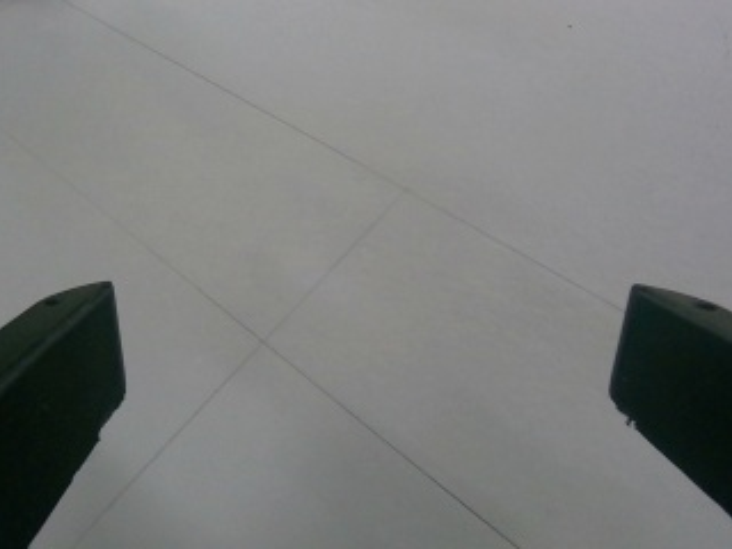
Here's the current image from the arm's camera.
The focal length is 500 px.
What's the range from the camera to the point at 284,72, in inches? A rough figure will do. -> 11 inches
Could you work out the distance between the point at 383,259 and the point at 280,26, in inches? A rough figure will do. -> 7 inches
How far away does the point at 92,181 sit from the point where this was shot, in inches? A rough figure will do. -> 9 inches
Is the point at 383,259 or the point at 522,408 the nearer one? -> the point at 522,408
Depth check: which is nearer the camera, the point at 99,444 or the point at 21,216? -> the point at 99,444
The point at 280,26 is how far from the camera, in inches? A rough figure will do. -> 11 inches
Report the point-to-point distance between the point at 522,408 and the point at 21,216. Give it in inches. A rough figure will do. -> 9 inches
